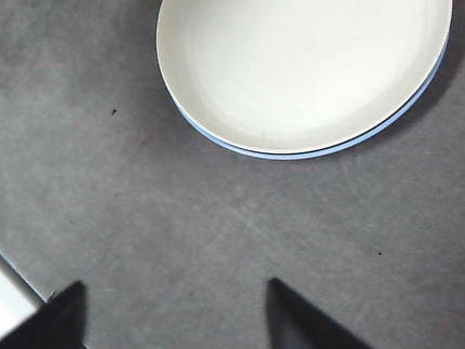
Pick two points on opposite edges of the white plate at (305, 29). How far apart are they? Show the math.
Actual size ~ 19.8 cm
Edge pixels: (156, 40), (447, 40)
Size in pixels = 447 - 156 = 291 px
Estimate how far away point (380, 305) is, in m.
0.30
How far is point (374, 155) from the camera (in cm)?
32.7
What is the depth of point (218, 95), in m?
0.37
